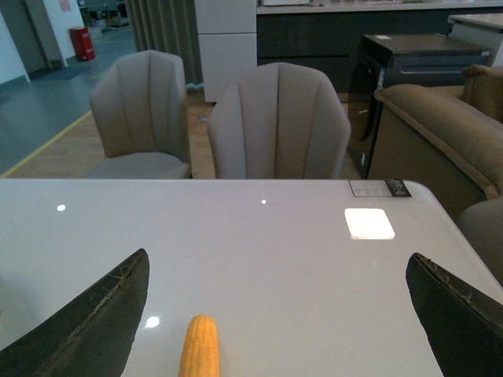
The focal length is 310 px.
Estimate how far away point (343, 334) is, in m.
0.444
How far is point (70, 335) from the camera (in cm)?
6.4
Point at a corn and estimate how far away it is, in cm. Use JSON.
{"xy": [200, 349], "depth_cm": 36.8}
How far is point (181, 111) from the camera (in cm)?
134.7
